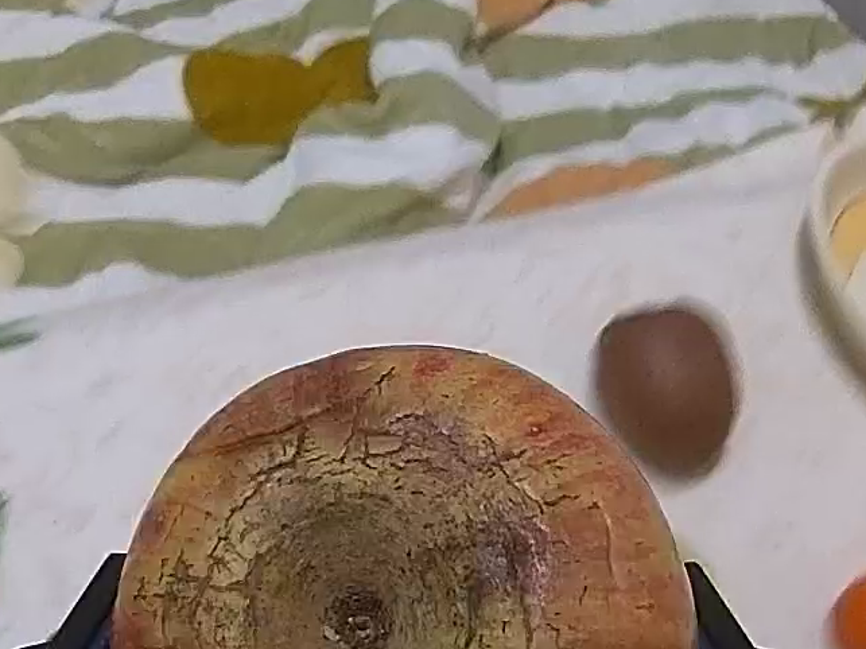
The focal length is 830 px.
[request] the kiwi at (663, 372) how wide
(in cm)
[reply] 5.2 centimeters.
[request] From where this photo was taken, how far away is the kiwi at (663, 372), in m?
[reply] 0.278 meters.
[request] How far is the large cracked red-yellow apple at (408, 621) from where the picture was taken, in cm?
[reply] 7.6 centimeters.
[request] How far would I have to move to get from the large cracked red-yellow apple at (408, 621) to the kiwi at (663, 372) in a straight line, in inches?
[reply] 8.7 inches.
